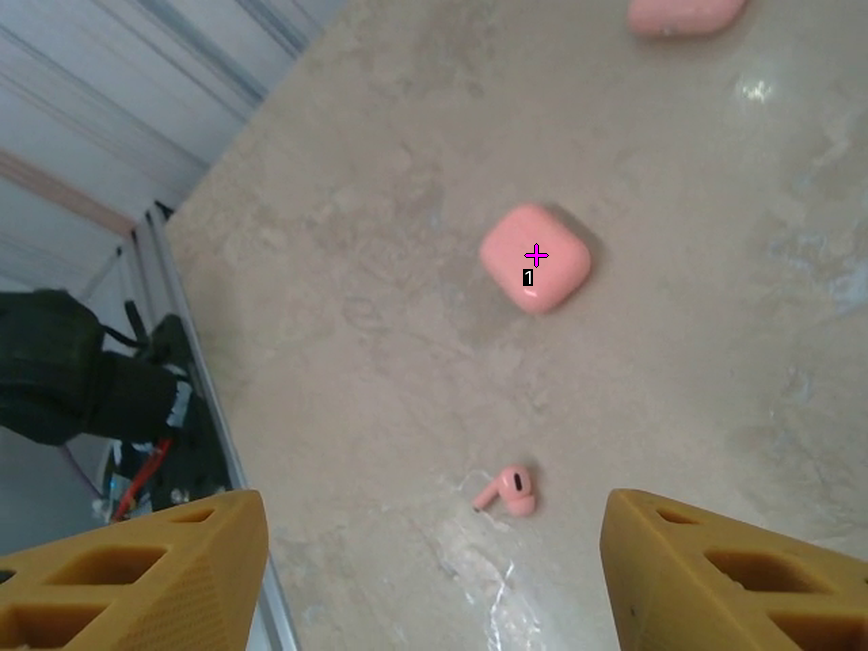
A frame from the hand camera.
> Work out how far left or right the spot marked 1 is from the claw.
I need to move sideways to line up with the spot marked 1, and the move is 50 mm to the right.
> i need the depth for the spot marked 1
The distance between the lens and the spot marked 1 is 267 mm.
